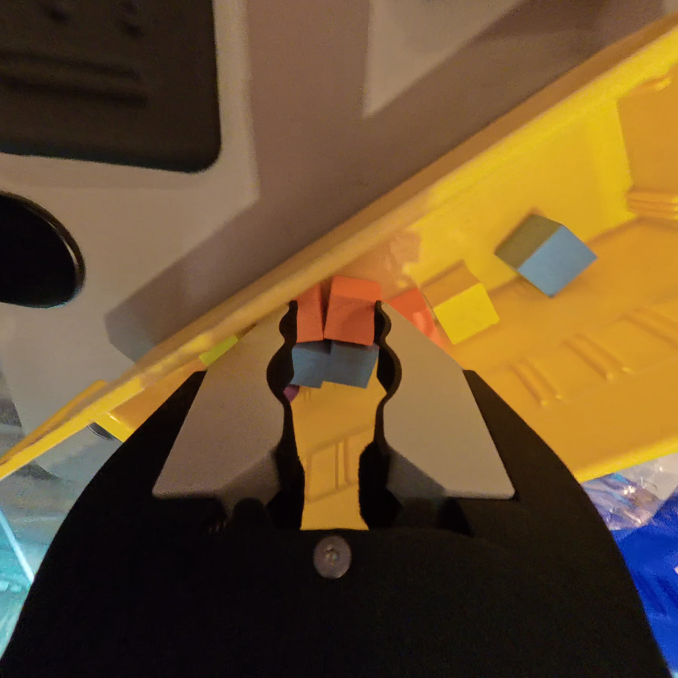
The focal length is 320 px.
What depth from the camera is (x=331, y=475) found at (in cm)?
15.6

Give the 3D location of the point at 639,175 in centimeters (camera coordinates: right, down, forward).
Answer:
(13.5, -7.3, 14.4)

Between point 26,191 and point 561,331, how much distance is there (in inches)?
10.24

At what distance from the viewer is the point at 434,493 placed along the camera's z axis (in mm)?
64

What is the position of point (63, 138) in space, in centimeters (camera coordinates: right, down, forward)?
(-11.0, -8.0, 12.6)

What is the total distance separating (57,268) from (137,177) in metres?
0.069

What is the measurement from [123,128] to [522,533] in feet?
0.595

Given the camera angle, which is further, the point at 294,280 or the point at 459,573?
the point at 294,280

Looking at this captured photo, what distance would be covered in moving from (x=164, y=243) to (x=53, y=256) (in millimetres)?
57

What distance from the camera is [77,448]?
0.815 ft

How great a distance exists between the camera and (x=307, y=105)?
0.138 metres

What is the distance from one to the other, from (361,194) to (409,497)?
135mm

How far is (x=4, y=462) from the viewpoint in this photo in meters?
0.106

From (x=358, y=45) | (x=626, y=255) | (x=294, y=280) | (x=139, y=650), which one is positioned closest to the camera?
(x=139, y=650)

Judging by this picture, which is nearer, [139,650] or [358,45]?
[139,650]

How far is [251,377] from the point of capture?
0.294ft

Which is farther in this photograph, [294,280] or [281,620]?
[294,280]

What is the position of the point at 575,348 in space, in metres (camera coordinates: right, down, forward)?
(0.097, 0.004, 0.132)

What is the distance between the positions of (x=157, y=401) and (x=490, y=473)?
181 millimetres

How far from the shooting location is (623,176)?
0.490ft

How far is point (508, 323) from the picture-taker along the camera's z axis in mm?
159

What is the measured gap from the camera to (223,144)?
14.6 centimetres

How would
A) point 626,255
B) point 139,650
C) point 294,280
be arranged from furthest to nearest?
point 626,255 → point 294,280 → point 139,650
